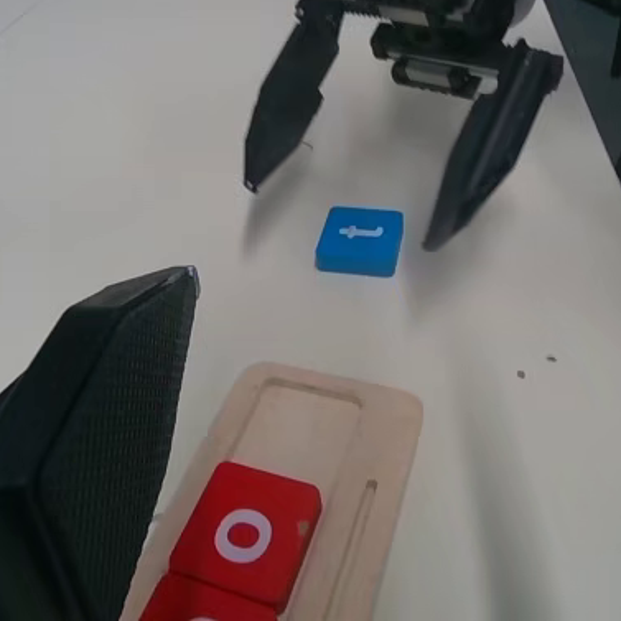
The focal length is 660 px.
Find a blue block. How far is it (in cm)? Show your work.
Position in the image: (359, 242)
Edges: (319, 237), (400, 245)
Size in the image = √((400 − 319)² + (245 − 237)²) = 81 px
Actual size ≈ 3.2 cm
Distance = focal length × actual size / size in the image = 660 × 3.2 / 81 = 26.1 cm
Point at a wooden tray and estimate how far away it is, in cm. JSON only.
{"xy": [341, 435], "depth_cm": 19.5}
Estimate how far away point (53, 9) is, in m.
0.506
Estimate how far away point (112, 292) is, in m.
0.088
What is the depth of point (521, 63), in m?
0.228
